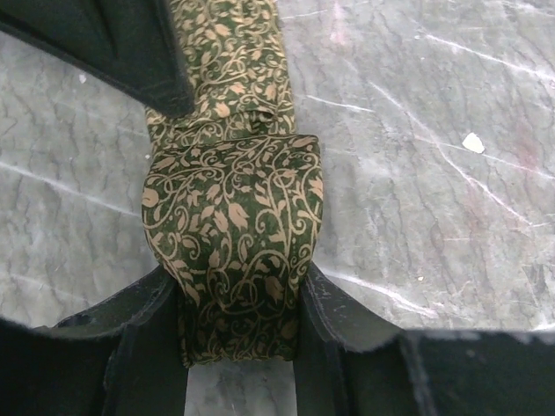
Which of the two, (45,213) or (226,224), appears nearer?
(226,224)

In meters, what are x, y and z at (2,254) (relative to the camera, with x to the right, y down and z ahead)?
(-0.112, 0.019, 0.149)

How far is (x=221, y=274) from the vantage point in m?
0.104

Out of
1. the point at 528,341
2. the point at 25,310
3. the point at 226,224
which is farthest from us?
the point at 25,310

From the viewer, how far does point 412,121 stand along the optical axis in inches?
7.07

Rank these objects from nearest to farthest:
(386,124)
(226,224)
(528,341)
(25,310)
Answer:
(528,341) < (226,224) < (25,310) < (386,124)

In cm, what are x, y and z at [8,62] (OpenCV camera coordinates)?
(-12.2, -6.6, 16.6)

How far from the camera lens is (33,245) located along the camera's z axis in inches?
5.96

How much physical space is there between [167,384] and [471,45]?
0.202m

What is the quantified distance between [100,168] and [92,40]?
0.053 metres

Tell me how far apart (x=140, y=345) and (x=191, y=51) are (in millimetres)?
136

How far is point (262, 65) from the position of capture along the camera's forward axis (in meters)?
0.167

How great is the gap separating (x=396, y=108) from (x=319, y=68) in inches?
1.60

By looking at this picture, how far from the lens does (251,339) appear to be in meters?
0.113

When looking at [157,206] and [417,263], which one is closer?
[157,206]

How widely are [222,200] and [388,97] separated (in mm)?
114

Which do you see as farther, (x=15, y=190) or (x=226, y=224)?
(x=15, y=190)

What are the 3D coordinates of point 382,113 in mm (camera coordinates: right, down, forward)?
(49, -44, 179)

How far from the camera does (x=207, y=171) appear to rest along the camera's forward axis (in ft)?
0.365

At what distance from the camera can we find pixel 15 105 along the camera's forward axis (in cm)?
16.2

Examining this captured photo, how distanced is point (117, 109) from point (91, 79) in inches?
0.76

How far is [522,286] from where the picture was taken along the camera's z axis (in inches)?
6.63

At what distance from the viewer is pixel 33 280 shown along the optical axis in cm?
14.9
